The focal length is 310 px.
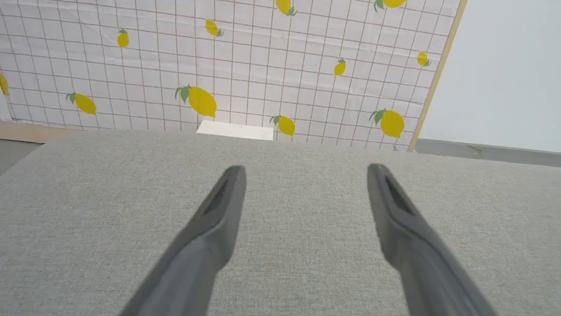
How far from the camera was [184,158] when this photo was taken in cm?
37.7

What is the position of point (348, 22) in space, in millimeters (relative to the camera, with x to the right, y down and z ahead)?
(183, -363, 809)

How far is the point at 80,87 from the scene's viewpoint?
906 millimetres

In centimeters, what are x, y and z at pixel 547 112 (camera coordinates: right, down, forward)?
(105.8, -18.2, 114.0)

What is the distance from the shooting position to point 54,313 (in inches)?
7.97

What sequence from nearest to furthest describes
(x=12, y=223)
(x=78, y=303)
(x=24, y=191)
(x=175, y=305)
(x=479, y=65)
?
(x=175, y=305)
(x=78, y=303)
(x=12, y=223)
(x=24, y=191)
(x=479, y=65)

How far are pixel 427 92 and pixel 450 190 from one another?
638 millimetres

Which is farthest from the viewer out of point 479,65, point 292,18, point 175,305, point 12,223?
point 479,65

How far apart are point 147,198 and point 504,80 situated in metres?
1.262

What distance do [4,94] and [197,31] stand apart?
62.7cm

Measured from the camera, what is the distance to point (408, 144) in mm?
989

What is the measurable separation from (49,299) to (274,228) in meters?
0.171

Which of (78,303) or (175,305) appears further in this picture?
(78,303)

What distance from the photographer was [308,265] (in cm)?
25.0

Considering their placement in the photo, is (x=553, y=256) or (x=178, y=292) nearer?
(x=178, y=292)

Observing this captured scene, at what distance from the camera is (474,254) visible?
0.272 m

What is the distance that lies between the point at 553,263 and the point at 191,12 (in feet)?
2.833

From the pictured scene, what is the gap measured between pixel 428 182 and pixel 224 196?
1.136ft

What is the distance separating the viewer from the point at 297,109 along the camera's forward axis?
938 millimetres

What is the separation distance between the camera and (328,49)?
846 mm

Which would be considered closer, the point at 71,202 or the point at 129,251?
the point at 129,251

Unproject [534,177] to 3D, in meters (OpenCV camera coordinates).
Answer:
(0.380, 0.029, 0.434)

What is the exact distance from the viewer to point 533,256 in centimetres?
27.7
